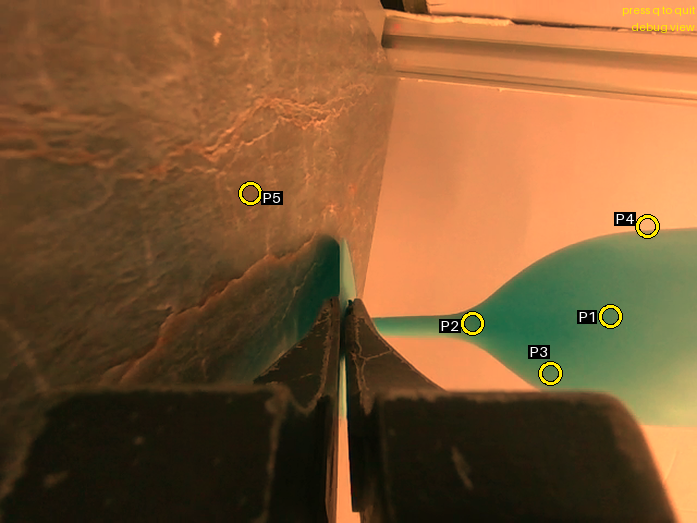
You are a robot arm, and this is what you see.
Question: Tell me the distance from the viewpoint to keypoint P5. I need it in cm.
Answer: 10.3 cm

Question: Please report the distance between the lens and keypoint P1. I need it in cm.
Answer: 13.4 cm

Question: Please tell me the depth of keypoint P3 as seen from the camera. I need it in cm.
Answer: 14.3 cm

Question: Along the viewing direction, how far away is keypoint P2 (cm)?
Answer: 16.7 cm

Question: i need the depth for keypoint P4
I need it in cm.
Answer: 27.2 cm

